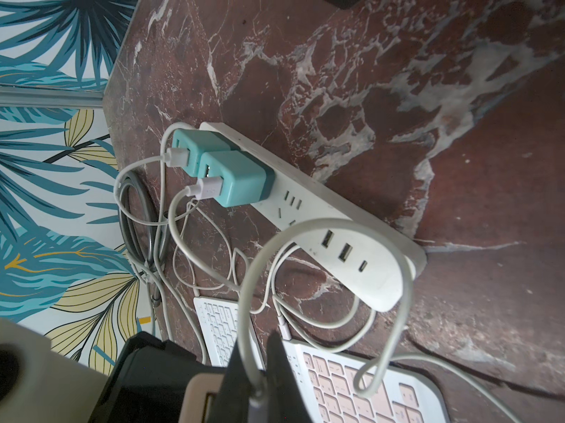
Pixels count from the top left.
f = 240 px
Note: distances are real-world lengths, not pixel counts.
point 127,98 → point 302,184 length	43.8 cm
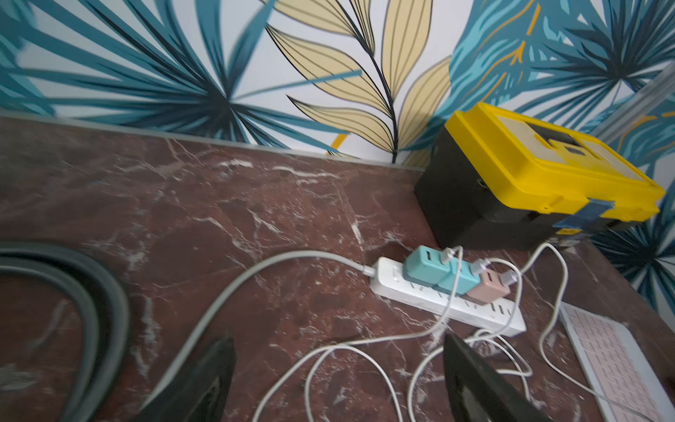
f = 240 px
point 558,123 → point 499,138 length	44.7 cm
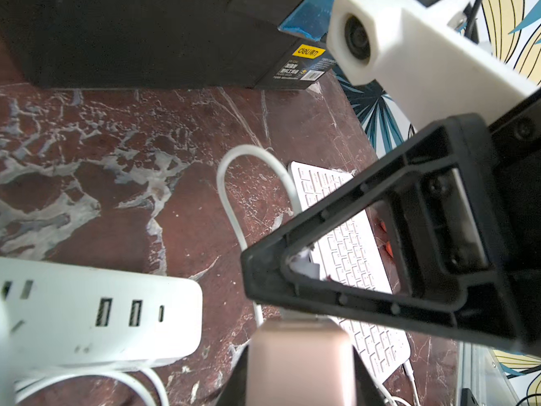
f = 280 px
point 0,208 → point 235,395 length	15.8 cm
